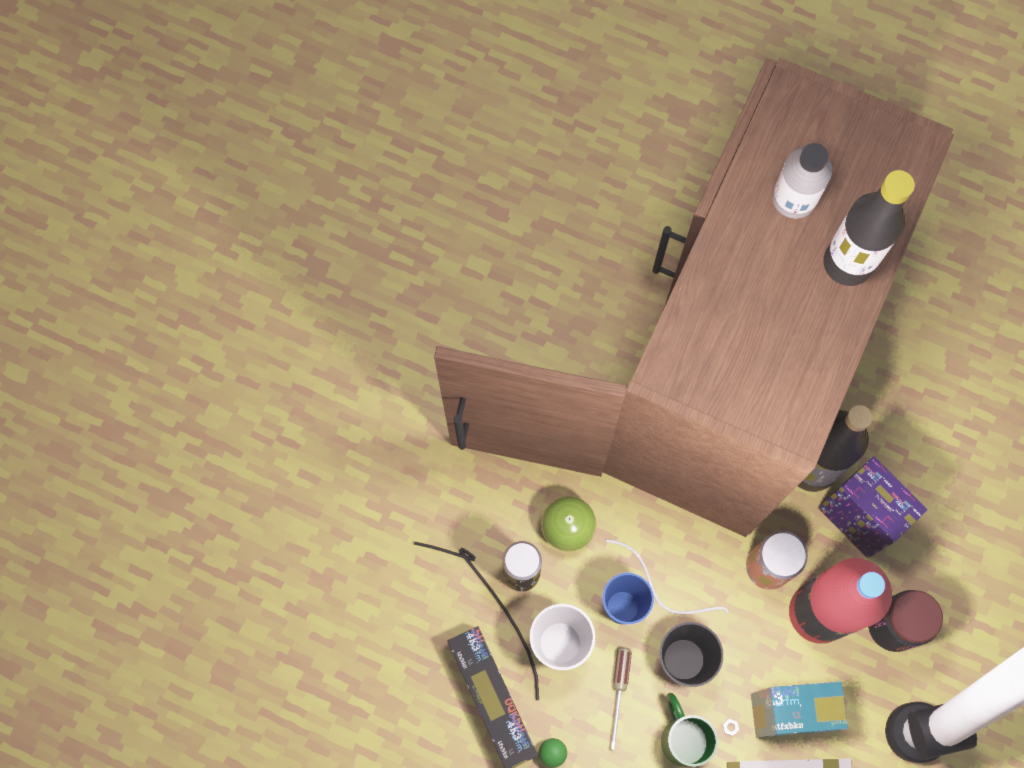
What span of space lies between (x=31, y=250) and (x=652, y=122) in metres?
0.975

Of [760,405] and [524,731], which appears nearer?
[760,405]

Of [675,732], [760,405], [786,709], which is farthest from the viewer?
[675,732]

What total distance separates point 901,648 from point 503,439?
617 millimetres

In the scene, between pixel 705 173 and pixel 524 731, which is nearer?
pixel 524 731

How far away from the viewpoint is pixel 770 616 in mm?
2038

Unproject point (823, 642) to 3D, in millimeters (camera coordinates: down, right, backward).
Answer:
(362, 436, -2009)

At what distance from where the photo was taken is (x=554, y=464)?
6.809 ft

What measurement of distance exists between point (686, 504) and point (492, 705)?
392 mm

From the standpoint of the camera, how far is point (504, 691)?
6.468ft

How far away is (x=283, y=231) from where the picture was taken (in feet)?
7.194

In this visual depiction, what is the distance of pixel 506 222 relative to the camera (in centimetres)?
219.6

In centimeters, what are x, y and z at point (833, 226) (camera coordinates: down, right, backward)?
(-18.6, 38.1, -169.8)

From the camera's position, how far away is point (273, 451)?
210.3cm

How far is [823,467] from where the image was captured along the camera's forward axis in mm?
1940

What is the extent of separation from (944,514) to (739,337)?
0.601 m

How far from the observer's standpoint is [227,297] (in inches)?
85.24
